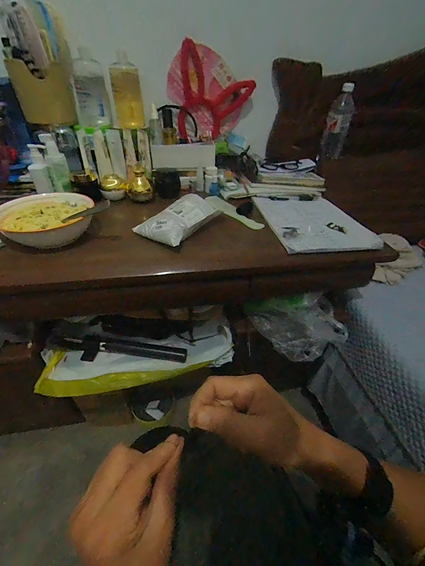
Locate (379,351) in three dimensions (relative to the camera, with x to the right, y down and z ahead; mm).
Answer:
(415, 169, 644)

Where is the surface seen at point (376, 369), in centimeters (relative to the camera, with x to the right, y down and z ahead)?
(41.4, 21.9, 65.3)

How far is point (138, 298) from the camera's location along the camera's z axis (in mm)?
681

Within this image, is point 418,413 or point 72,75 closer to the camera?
point 418,413

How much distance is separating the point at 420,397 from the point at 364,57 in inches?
32.00

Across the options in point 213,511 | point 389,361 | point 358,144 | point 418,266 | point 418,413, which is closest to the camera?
point 213,511

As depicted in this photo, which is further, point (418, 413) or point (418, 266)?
point (418, 266)

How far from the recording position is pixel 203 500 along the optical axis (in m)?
0.324

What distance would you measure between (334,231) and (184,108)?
0.562m

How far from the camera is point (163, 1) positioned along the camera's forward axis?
0.621m

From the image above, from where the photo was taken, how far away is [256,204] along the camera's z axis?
2.300 ft

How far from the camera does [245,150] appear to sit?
0.796m

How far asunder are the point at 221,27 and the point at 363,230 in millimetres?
658

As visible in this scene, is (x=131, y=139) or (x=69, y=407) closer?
(x=131, y=139)

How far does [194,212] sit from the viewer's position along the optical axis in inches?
22.02

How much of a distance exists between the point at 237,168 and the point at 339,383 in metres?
0.733

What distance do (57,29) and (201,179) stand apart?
460 millimetres

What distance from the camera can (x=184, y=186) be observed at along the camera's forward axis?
75.5 centimetres

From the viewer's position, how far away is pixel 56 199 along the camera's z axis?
1.828 feet

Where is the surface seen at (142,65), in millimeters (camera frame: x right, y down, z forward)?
(-181, -565, 673)

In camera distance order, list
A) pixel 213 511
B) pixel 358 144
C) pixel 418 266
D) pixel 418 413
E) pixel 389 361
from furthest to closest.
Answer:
1. pixel 418 266
2. pixel 358 144
3. pixel 389 361
4. pixel 418 413
5. pixel 213 511

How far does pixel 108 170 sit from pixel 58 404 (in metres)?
0.705

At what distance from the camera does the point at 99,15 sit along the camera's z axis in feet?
1.934
